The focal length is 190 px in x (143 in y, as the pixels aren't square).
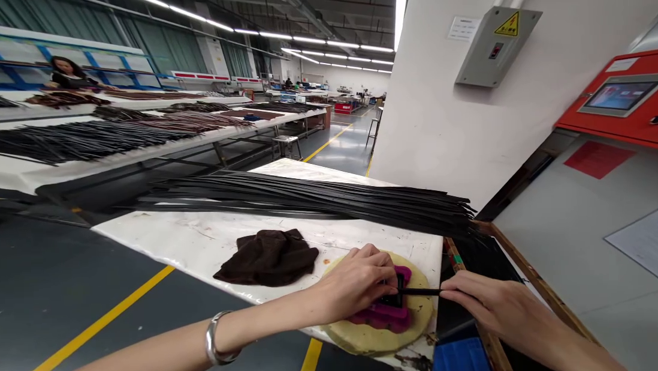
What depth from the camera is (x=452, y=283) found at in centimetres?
21.0

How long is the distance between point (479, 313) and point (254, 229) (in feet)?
1.571

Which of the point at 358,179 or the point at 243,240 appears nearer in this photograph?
the point at 243,240

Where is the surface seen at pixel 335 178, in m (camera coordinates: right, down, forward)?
(0.028, -0.037, 0.776)

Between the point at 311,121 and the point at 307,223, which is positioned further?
the point at 311,121

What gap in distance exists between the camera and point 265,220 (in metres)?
0.538

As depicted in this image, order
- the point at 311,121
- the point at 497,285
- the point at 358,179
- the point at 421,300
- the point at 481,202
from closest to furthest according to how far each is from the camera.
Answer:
the point at 497,285, the point at 421,300, the point at 358,179, the point at 481,202, the point at 311,121

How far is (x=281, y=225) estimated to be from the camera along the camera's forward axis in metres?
0.513

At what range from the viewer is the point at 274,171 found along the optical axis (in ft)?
2.619

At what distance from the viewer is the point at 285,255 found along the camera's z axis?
39.9 centimetres

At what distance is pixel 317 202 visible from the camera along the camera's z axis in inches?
22.68

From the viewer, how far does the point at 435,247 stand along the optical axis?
43.4 centimetres

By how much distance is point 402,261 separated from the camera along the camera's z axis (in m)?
0.346

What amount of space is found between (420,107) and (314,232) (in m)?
0.852

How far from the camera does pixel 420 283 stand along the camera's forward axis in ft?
1.014

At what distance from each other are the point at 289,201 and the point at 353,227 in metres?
0.211

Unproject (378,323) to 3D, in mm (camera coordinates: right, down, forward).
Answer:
(66, 249, 242)

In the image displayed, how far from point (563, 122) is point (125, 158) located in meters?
2.580

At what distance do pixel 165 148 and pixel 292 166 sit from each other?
5.088 feet

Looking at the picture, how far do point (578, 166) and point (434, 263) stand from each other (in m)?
1.163

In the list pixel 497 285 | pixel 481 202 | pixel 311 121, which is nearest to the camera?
pixel 497 285

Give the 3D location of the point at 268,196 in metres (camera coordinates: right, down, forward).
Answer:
(-0.172, 0.043, 0.608)

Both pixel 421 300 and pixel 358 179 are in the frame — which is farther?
pixel 358 179
